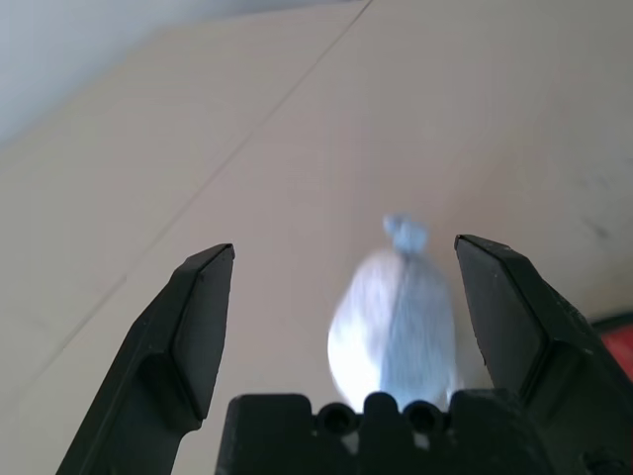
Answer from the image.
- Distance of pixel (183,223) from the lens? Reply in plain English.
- From the viewpoint of this photo, pixel (183,223) is 40.9 centimeters away.
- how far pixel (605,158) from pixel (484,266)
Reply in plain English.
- Pixel (484,266) lies at a distance from pixel (605,158) of about 28.5 centimeters.
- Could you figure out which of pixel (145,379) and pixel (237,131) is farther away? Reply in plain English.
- Comparing pixel (237,131) and pixel (145,379), the more distant object is pixel (237,131).
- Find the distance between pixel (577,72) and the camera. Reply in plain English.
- The distance between the lens and pixel (577,72) is 39.8 centimeters.
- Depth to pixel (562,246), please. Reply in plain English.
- The camera sees pixel (562,246) at a depth of 26.7 centimeters.
